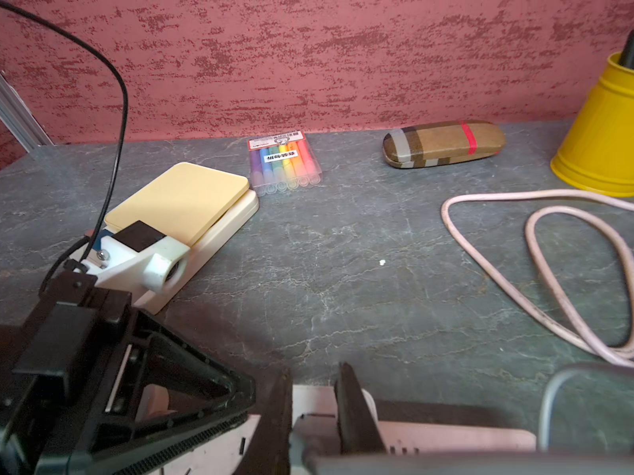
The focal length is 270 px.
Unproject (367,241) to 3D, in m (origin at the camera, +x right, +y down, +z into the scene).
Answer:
(0.054, 0.003, 0.293)

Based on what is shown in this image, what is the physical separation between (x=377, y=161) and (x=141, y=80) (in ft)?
1.442

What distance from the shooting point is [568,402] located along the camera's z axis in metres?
0.185

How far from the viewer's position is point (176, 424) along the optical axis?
4.82 inches

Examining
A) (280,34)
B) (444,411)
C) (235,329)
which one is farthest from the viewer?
(280,34)

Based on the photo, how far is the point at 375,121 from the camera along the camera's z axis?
48.6 cm

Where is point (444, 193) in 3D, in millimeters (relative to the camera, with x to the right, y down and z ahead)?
(159, -52, 338)

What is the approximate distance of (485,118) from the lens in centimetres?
46.9

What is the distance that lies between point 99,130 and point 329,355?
2.089 ft

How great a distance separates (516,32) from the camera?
1.273 feet

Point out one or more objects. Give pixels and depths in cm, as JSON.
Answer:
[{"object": "white charger block", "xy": [316, 415], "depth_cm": 7.3}]

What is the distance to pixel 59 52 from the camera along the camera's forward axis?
440mm

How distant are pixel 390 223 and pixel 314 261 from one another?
99mm

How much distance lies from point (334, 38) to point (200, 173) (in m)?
0.279

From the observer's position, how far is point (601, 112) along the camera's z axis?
0.944 feet

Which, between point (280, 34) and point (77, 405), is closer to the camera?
point (77, 405)

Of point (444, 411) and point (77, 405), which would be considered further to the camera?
point (444, 411)

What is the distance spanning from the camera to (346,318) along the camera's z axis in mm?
233
